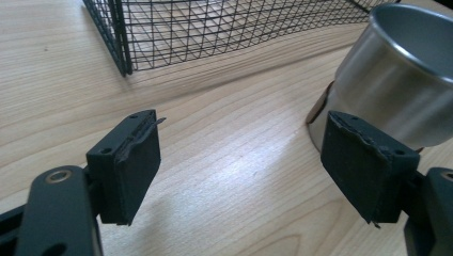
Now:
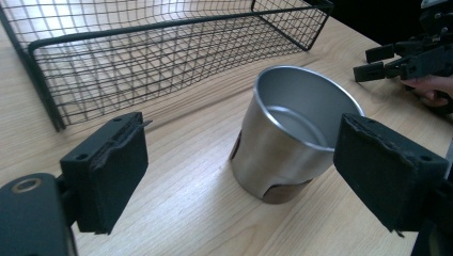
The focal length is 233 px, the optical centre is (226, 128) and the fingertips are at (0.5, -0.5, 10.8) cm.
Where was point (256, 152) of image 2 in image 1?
[360, 105]
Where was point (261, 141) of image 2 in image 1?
[372, 88]
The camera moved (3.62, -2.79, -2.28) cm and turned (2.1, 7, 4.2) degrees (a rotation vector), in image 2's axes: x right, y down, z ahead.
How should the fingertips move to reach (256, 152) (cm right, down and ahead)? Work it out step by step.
Match in image 1: (360, 105)
Lens distortion: small
Without the rotation = (360, 105) rotated by (-2.1, -7, -4.2) degrees = (323, 107)
Disparity in x = 323 - 256 = 67 px
Pixels from centre = 323 - 226 = 97 px
Depth = (focal length · move right - pixels from centre · move ahead) / disparity = (233 · 3.62 - 97 · (-2.28)) / 67 = (843.46 - (-221.16)) / 67 = 1064.62 / 67 = 15.9 cm
Right of the camera = (x - centre x) · depth / focal length = (256 - 226) · 15.9 / 233 = 2.0 cm
Down from the camera = (y - centre y) · depth / focal length = (152 - 128) · 15.9 / 233 = 1.6 cm
From the fingertips = (right, down, depth) - fingertips = (2.0, 1.6, 15.9) - (0.5, -0.5, 10.8) = (1.5, 2.1, 5.1) cm
Between the fingers? no
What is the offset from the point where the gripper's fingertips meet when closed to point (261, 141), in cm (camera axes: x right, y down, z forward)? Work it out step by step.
Match in image 1: (372, 88)
Lens distortion: small
Without the rotation = (372, 88) rotated by (-2.1, -7, -4.2) degrees = (332, 90)
Disparity in x = 332 - 261 = 71 px
Pixels from centre = 332 - 226 = 106 px
Depth = (focal length · move right - pixels from centre · move ahead) / disparity = (233 · 3.62 - 106 · (-2.28)) / 71 = (843.46 - (-241.68)) / 71 = 1085.14 / 71 = 15.3 cm
Right of the camera = (x - centre x) · depth / focal length = (261 - 226) · 15.3 / 233 = 2.3 cm
Down from the camera = (y - centre y) · depth / focal length = (141 - 128) · 15.3 / 233 = 0.9 cm
From the fingertips = (right, down, depth) - fingertips = (2.3, 0.9, 15.3) - (0.5, -0.5, 10.8) = (1.8, 1.4, 4.5) cm
Between the fingers? no
